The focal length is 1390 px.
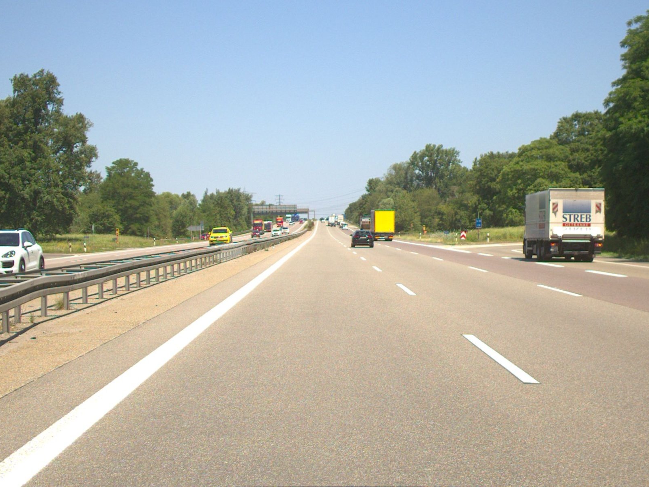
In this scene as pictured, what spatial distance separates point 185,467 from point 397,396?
4067 mm

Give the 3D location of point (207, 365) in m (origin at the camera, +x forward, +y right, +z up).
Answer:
(15.27, -1.28, -1.33)

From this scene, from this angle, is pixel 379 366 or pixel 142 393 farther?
pixel 379 366

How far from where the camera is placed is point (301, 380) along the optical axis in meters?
13.9

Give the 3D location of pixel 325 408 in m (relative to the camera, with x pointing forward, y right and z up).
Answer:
(11.70, 0.01, -1.38)

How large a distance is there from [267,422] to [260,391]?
1.98 metres

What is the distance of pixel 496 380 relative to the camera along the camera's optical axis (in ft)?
45.9

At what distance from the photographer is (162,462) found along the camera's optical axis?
8.96m

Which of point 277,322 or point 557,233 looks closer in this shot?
point 277,322

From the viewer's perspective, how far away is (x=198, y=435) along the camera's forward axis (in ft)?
33.8

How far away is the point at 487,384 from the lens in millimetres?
13588

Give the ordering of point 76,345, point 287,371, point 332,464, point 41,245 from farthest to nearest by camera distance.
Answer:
point 41,245, point 76,345, point 287,371, point 332,464

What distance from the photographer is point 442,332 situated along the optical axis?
2014 centimetres

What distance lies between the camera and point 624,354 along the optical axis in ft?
55.5

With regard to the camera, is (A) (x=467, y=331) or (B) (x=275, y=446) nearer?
(B) (x=275, y=446)

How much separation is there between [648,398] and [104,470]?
5775mm

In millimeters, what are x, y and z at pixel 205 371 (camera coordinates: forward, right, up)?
(14701, -1252, -1339)

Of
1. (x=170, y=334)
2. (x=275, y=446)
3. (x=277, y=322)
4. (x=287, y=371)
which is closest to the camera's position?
(x=275, y=446)

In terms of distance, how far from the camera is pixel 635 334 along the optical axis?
2010 centimetres

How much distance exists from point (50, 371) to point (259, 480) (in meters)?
6.53

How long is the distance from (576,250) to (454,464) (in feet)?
182

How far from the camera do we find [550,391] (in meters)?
12.9

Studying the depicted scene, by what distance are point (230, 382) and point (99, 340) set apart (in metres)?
5.22
